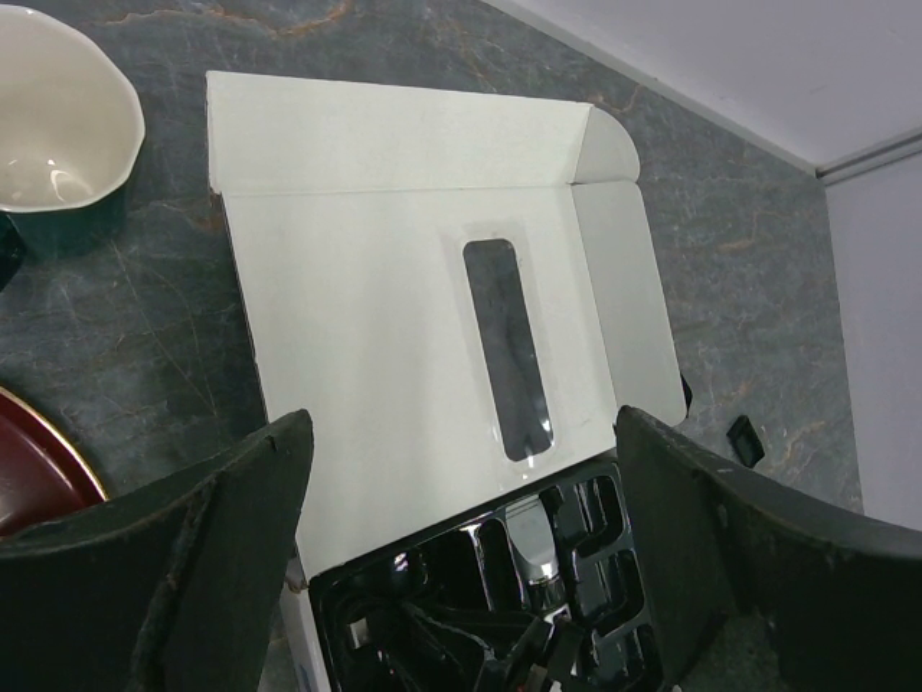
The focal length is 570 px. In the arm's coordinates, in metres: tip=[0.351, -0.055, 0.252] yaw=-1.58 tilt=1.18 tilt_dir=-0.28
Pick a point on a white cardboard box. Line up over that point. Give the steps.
White cardboard box: pixel (356, 188)
Going straight down, the gripper lands at: (286, 448)
Gap right in the picture ≈ 0.029 m
Gap up in the picture ≈ 0.153 m
Picture right, in the arm's axes = (cos(yaw), sin(yaw)) = (cos(-1.58), sin(-1.58)) = (-0.009, -1.000)
Picture up, in the arm's axes = (-sin(yaw), cos(yaw)) = (1.000, -0.009)
Move = gap right × picture right + gap up × picture up = 0.029 × (-0.009, -1.000) + 0.153 × (1.000, -0.009) = (0.153, -0.030) m
Goal = tip + move = (0.351, -0.055) + (0.153, -0.030) = (0.504, -0.085) m
Distance to move = √(0.153² + (-0.030)²) = 0.156 m
Already lined up (within 0.02 m)? 0.156 ≥ 0.02, so no
